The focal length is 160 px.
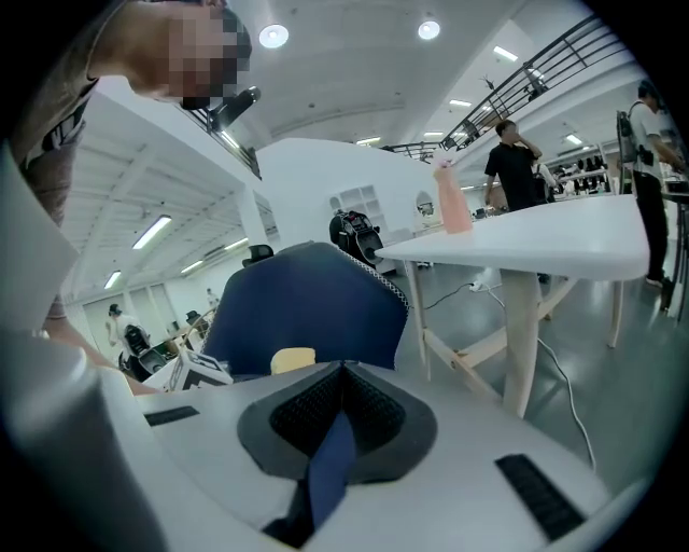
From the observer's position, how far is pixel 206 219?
8.507 ft

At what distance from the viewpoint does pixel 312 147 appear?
2.856m

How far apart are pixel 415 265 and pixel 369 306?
0.711 ft

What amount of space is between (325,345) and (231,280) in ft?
0.873

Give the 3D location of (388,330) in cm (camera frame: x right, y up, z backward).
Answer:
(9.5, -10.7, -33.7)

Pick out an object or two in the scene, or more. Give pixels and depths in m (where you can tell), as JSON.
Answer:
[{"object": "pink bottle", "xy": [452, 197], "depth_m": 0.262}, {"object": "cloth", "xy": [293, 359]}]

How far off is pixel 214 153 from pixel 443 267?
389.7 centimetres

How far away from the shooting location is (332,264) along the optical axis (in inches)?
14.41

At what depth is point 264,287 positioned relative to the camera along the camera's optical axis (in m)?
0.337

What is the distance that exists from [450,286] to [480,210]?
806.2cm

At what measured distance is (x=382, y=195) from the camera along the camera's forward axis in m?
3.064

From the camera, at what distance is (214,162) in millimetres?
1409

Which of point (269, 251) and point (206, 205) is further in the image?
point (206, 205)

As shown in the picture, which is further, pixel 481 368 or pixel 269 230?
pixel 269 230

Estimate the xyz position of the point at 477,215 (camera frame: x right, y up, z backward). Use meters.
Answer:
(6.774, 3.341, -6.593)

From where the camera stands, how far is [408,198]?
3144mm

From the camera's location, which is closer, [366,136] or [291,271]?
[291,271]

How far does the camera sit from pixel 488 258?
0.342ft
